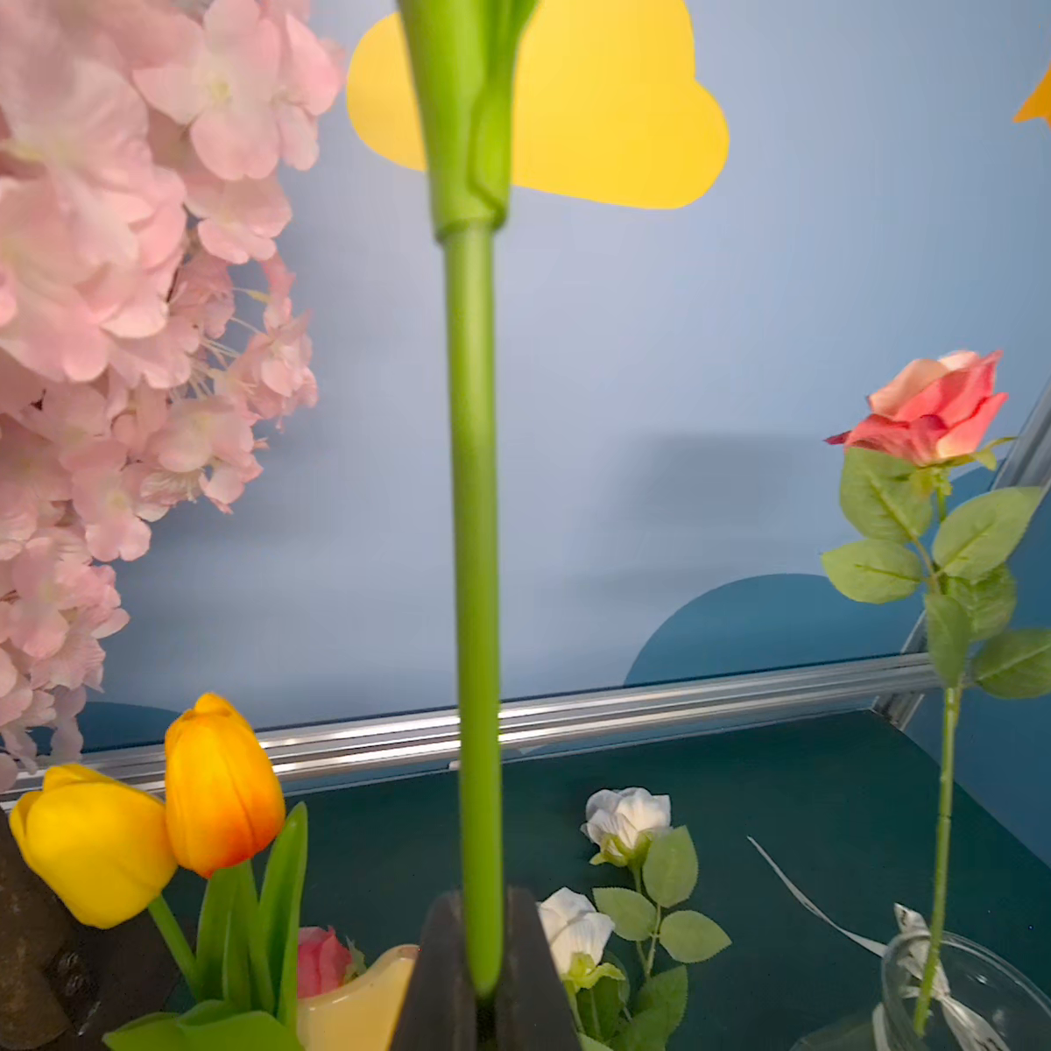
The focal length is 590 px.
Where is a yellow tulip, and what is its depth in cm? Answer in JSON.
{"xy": [88, 826], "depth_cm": 15.7}
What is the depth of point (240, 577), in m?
0.460
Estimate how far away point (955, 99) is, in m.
0.418
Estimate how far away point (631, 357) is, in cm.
45.6
